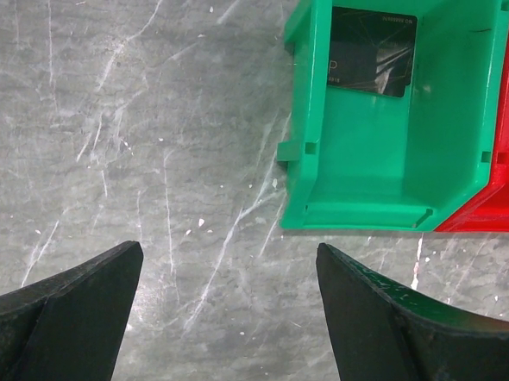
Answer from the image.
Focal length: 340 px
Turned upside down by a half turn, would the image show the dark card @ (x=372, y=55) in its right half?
no

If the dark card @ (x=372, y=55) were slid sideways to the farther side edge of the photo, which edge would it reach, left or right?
left

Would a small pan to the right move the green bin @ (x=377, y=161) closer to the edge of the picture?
no

